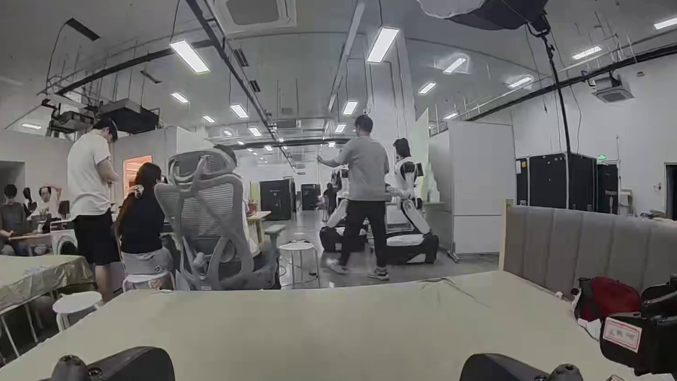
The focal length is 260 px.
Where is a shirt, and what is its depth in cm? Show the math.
Pixel: (366, 156)
Edges: (363, 136), (363, 200)
Apparent span = 200 - 136 = 64 px
True span ≈ 70.1 cm
Distance from the camera = focal length · true span / apparent span = 260 · 70.1 / 64 = 284.8 cm
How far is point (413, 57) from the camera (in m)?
5.627
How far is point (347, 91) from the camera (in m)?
6.512
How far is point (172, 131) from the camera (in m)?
5.834
